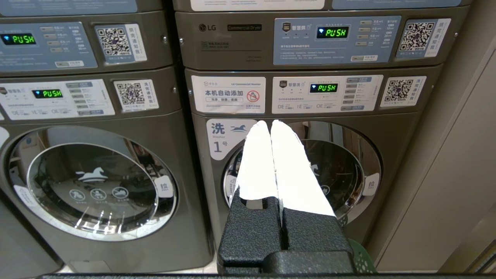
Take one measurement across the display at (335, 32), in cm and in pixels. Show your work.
Real size ≈ 6.7 cm
Edge pixels: (317, 32), (348, 32)
Size in pixels = 348 - 317 = 31 px
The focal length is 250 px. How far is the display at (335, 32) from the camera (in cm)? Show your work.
Depth = focal length * real size / size in pixels = 250 * 6.7 / 31 = 54.0 cm
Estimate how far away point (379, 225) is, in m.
1.04
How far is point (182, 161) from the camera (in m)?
0.81
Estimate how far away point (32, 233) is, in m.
1.03
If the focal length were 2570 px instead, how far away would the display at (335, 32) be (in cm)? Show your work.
Depth = focal length * real size / size in pixels = 2570 * 6.7 / 31 = 555.5 cm
